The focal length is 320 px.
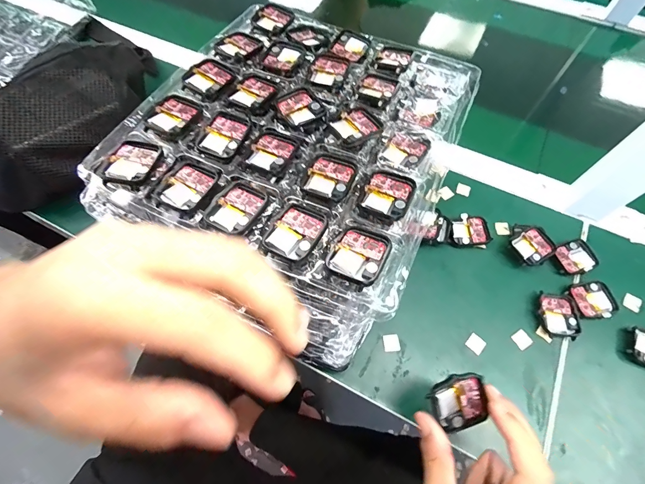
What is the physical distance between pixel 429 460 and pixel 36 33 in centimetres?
75.9

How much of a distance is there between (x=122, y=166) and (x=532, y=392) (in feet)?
1.367

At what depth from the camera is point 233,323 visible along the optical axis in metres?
0.110

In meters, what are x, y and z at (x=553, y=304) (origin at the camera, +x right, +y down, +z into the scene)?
(0.241, 0.065, 0.332)

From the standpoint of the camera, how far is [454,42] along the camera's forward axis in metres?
2.355

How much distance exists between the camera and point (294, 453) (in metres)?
0.663

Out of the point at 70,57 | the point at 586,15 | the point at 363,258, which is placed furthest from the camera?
the point at 586,15

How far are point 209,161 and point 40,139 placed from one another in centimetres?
23.0

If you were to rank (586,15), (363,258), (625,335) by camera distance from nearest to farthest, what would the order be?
1. (363,258)
2. (625,335)
3. (586,15)

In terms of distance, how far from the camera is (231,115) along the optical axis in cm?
27.6

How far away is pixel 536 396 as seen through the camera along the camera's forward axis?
0.305 metres

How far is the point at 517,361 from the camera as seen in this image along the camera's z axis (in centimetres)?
31.8

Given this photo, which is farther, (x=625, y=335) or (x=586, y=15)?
(x=586, y=15)

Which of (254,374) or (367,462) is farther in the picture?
(367,462)

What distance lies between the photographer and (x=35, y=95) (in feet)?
1.155

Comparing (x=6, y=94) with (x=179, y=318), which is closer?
(x=179, y=318)

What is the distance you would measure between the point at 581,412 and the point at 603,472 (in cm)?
4.6

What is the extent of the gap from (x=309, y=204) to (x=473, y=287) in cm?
21.8

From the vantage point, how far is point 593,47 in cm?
61.1

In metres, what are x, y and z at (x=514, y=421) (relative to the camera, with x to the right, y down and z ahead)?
(0.128, 0.120, 0.212)

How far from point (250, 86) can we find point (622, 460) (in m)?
0.476

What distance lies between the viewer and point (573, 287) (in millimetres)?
342

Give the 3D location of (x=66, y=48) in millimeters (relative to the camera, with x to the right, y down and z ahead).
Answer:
(-302, -229, 375)
